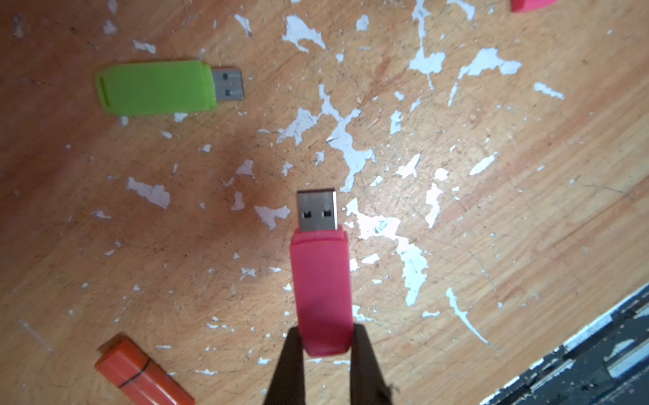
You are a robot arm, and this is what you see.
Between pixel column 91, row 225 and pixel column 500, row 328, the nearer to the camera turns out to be pixel column 91, row 225.
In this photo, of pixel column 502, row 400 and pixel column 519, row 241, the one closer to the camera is pixel column 519, row 241.
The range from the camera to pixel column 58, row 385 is 14.4 centimeters.
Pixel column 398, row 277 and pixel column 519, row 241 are 7.4 centimeters apart.
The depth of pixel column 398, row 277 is 14.8 centimeters.
